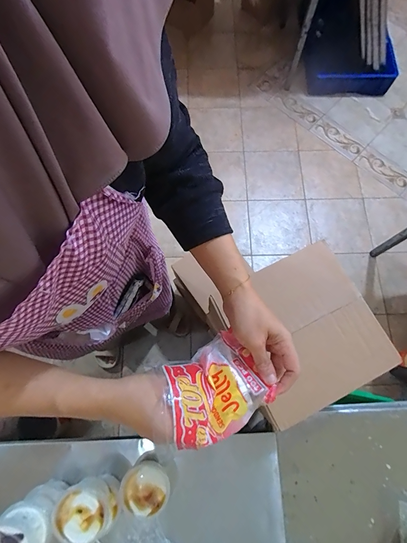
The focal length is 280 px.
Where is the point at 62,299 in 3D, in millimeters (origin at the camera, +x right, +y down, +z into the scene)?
(-127, 25, 257)

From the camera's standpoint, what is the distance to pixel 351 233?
1.45 meters

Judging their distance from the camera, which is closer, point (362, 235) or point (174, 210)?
point (174, 210)

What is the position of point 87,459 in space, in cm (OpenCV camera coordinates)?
(-21.0, 34.1, 51.6)

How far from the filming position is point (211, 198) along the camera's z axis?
35.7 centimetres

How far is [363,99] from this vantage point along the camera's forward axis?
1706 mm

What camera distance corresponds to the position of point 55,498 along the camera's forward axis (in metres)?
0.44

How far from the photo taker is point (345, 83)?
181.3 centimetres

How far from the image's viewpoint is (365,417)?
0.56 metres

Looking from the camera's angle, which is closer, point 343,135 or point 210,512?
point 210,512

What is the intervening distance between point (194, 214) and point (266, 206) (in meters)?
1.22

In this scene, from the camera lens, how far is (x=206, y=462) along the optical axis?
48.9cm

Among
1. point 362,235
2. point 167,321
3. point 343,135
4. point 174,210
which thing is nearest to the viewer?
point 174,210

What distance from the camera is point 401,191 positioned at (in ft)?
5.03

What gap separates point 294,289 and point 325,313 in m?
0.06

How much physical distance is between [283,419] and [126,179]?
395 mm

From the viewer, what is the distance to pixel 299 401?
16.98 inches

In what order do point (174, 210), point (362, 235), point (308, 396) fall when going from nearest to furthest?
point (174, 210)
point (308, 396)
point (362, 235)

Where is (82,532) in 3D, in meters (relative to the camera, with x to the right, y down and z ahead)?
(-0.165, 0.356, 0.389)

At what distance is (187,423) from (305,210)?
1390mm

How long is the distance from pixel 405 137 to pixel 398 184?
33.5 centimetres

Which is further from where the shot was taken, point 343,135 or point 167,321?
point 343,135

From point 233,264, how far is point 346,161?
1577mm
